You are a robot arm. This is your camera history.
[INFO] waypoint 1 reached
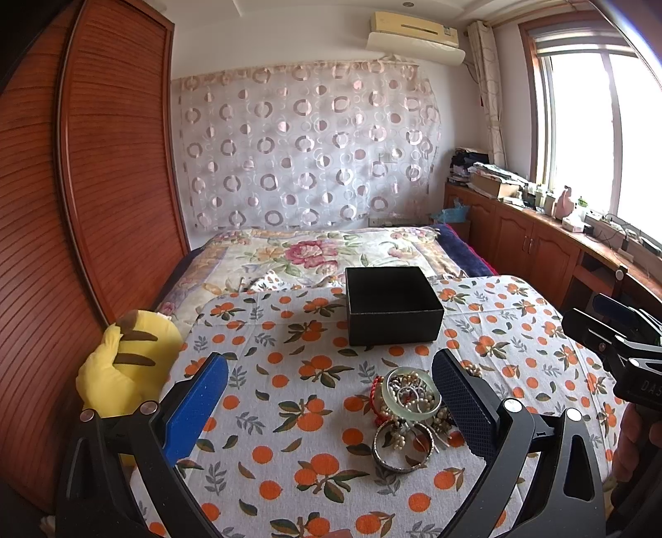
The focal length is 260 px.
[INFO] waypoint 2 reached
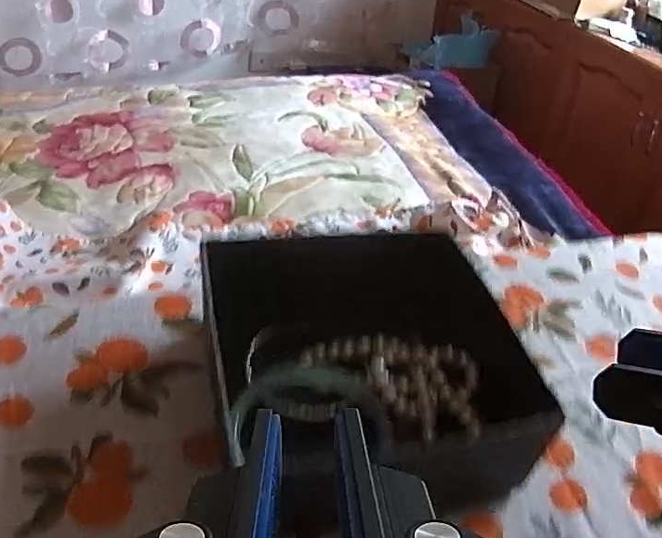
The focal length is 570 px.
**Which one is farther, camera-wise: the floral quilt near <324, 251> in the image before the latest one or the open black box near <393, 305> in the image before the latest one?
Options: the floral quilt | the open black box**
the floral quilt

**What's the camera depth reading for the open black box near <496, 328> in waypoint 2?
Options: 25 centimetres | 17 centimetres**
25 centimetres

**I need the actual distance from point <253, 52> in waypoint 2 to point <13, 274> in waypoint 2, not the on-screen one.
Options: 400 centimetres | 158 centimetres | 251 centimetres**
158 centimetres

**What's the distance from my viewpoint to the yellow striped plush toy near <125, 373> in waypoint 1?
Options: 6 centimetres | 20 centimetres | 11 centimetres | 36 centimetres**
36 centimetres

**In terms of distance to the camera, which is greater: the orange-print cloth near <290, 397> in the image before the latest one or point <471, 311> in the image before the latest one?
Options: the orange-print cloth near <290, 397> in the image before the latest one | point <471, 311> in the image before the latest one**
point <471, 311> in the image before the latest one

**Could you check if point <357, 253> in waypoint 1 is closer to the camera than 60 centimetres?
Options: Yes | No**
No

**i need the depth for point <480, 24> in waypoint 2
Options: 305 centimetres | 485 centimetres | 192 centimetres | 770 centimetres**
192 centimetres

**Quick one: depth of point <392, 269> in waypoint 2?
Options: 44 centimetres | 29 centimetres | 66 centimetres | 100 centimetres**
29 centimetres

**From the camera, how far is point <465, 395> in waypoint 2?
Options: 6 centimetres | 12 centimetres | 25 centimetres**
25 centimetres

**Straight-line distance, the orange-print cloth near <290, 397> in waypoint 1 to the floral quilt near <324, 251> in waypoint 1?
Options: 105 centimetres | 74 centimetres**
105 centimetres

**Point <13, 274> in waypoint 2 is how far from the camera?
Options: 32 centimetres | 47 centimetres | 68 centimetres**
68 centimetres

